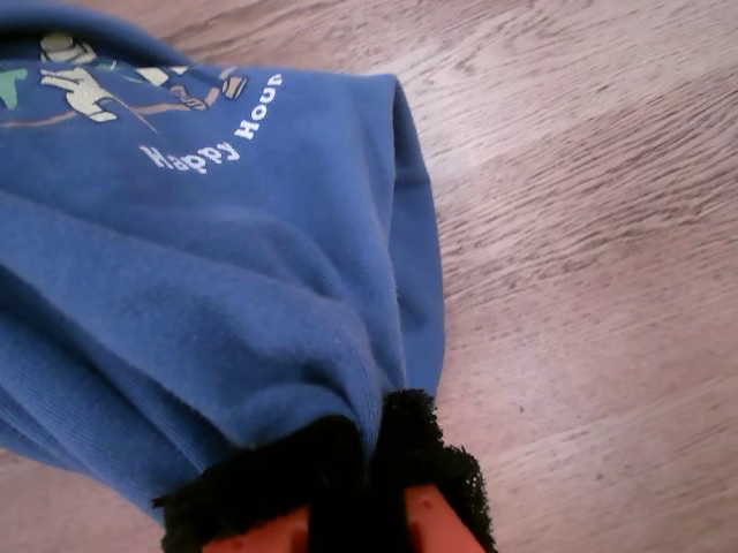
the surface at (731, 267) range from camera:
19.2 centimetres
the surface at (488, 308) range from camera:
20.1 centimetres
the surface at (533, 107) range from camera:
17.6 centimetres
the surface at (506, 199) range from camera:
18.7 centimetres
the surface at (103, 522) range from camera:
23.8 centimetres
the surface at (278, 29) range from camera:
17.1 centimetres
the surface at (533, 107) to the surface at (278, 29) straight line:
11.8 centimetres
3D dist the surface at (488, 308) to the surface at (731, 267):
12.2 centimetres
